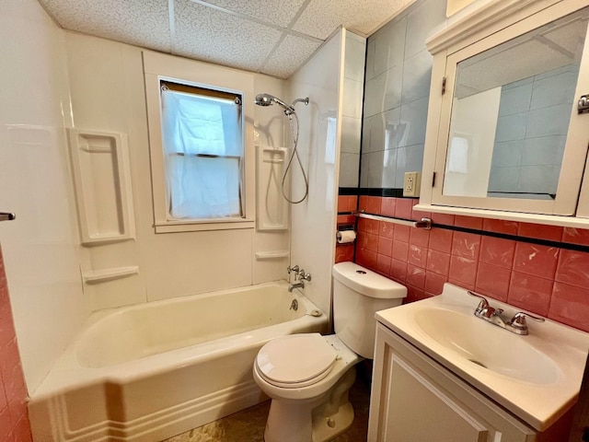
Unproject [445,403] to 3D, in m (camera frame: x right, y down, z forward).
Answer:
(0.45, 0.55, 0.73)

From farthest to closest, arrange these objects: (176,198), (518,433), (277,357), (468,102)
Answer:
(176,198) > (277,357) > (468,102) > (518,433)

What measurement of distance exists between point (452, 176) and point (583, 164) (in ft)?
1.22

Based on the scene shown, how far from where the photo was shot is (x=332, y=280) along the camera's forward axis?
1.57 m

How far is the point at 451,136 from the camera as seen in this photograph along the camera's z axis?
1.03m

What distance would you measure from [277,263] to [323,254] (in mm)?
670

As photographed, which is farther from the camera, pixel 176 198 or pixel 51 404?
pixel 176 198

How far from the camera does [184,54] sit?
1.65 metres

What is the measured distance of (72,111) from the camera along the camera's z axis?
1.45 metres

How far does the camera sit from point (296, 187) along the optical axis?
197cm

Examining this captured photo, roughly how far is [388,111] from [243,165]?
3.64 feet

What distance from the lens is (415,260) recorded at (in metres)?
1.25

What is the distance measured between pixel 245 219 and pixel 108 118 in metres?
1.10

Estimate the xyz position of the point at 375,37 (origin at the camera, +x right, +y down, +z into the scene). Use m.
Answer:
(0.48, -1.07, 1.42)

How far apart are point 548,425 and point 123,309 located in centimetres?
209

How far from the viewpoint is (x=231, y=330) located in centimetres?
199

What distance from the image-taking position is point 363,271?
1.42 m

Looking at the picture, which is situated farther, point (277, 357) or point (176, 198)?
point (176, 198)

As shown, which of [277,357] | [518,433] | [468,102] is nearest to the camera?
[518,433]

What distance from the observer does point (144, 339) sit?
1.74 metres

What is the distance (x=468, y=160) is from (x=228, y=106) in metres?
1.62

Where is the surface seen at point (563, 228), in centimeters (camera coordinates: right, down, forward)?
(87, 3, 79)

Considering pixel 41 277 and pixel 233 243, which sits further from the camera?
pixel 233 243
